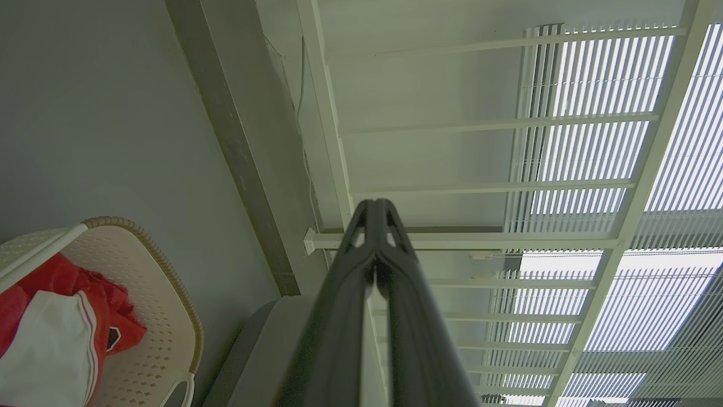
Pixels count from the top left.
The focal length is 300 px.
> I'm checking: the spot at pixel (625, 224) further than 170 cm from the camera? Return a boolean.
False
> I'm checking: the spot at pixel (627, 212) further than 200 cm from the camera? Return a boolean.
False
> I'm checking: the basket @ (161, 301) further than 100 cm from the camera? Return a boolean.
False
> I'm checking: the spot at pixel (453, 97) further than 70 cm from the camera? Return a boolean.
True
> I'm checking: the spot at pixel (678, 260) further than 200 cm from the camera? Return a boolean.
False
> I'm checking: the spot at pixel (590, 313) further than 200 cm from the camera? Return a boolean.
False
